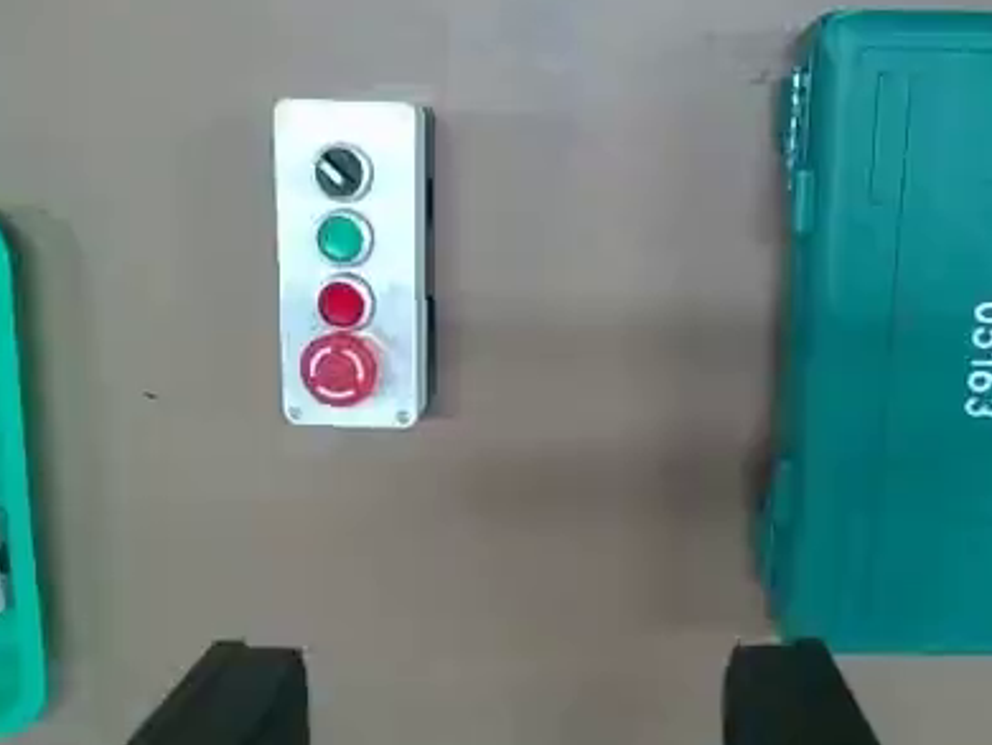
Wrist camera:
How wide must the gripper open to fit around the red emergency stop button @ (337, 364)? 3.8 cm
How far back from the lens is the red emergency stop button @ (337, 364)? 50.1 cm
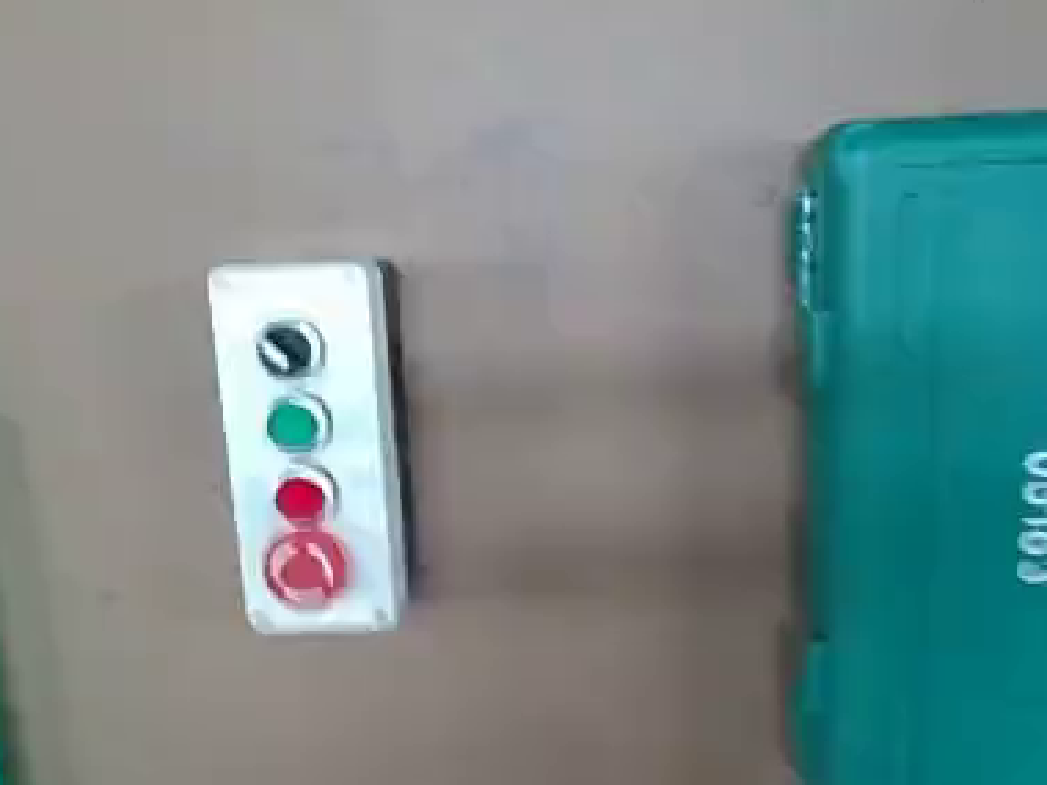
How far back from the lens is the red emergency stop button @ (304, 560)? 48.2 cm
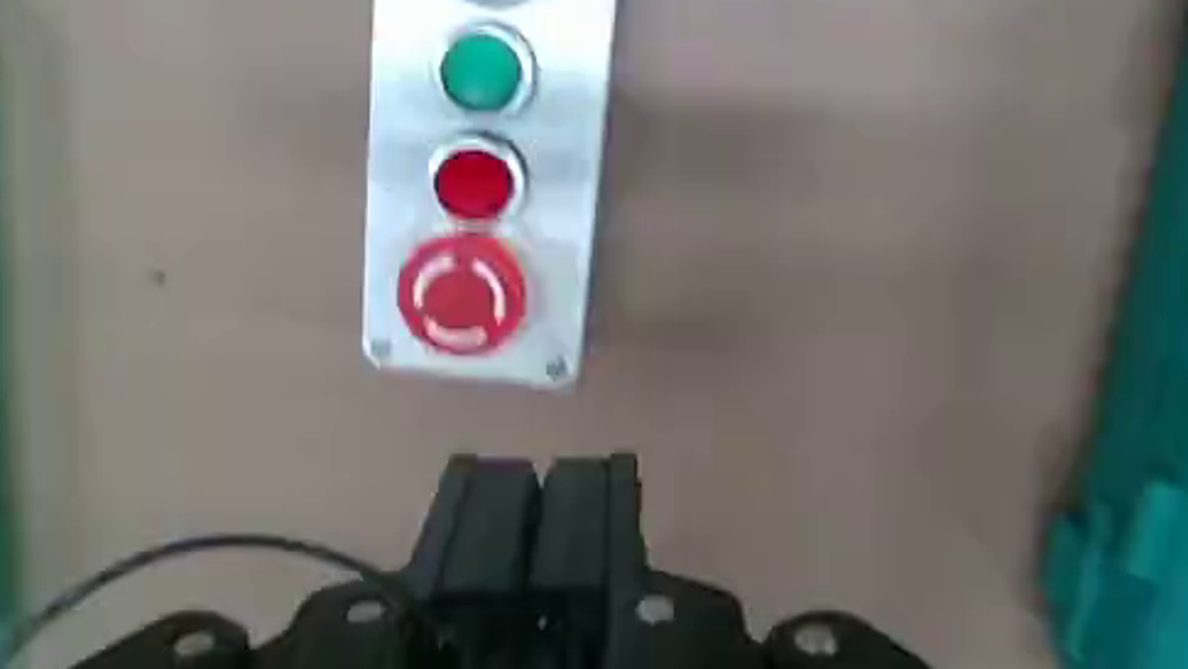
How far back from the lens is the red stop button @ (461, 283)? 28.4 cm
